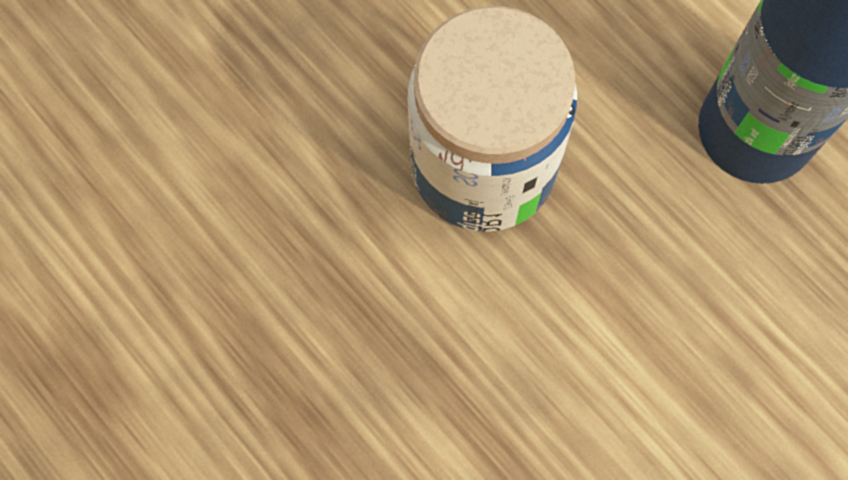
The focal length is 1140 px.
> Work out how far the jar located at (490, 116) is from the camera's viewpoint. Measure in meters.
0.463 m
> Is the point at (401, 123) nearer to the point the photo was taken from than the point at (438, 138)?
no
> what depth is the point at (486, 17) at
Measure in meters.
0.476 m
> Camera-to-point at (745, 106) range, in meters?
0.506 m
> From the camera, how far is the point at (666, 276), in meters?
0.552 m
> Find the depth of the point at (729, 473). Measure in meters.
0.525 m
